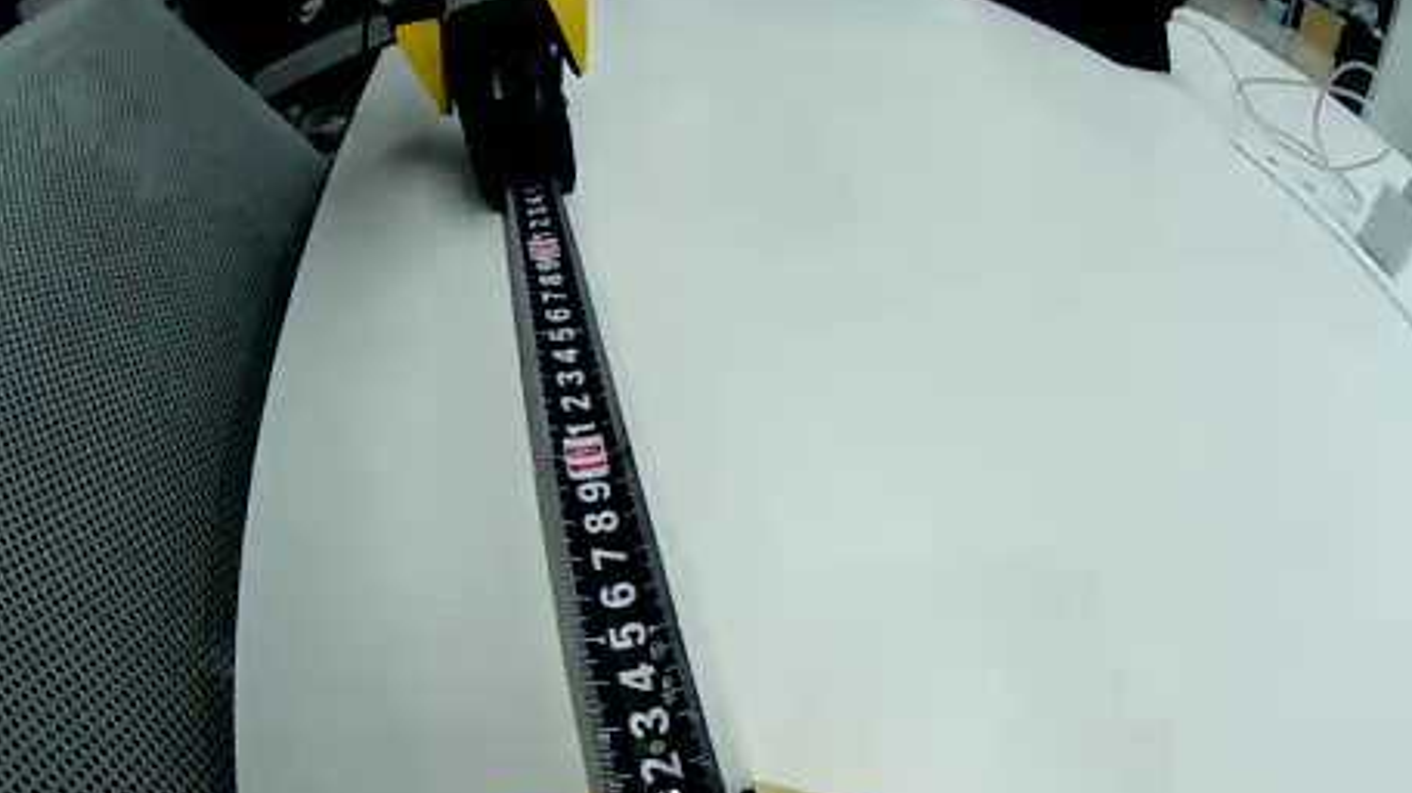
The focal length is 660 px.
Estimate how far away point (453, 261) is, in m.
0.245
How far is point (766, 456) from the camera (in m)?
0.175
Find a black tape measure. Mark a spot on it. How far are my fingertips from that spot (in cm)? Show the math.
Where the fingertips would meet: pixel (679, 789), depth ≈ 12.5 cm
Black tape measure: pixel (645, 732), depth ≈ 12.8 cm
Ahead = object depth - fingertip depth = 12.8 - 12.5 = 0.3 cm
Right of the fingertips ≈ -0.7 cm
Down from the fingertips ≈ -1.2 cm
Straight-line distance = √(ahead² + right² + down²) = √(0.3² + (-0.7)² + (-1.2)²) = 1.4 cm
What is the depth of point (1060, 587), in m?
0.143
